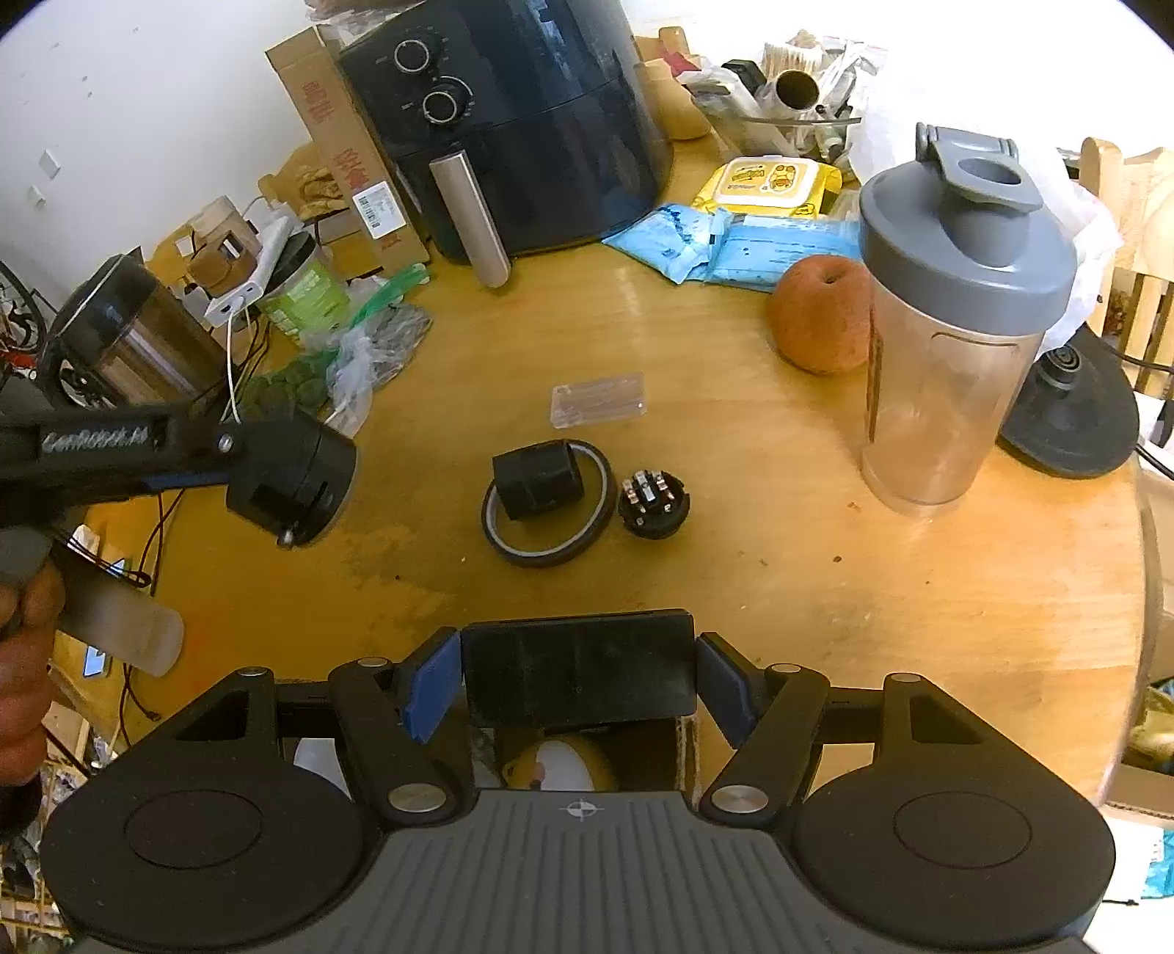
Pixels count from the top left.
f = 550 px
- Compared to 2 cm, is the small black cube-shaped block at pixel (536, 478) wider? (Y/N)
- Y
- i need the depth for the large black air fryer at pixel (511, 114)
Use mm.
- about 369 mm
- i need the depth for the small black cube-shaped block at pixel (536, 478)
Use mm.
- about 321 mm
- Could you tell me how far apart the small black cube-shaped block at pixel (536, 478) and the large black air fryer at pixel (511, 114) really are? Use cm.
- about 31.6 cm
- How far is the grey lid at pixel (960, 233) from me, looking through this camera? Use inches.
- about 5.0 in
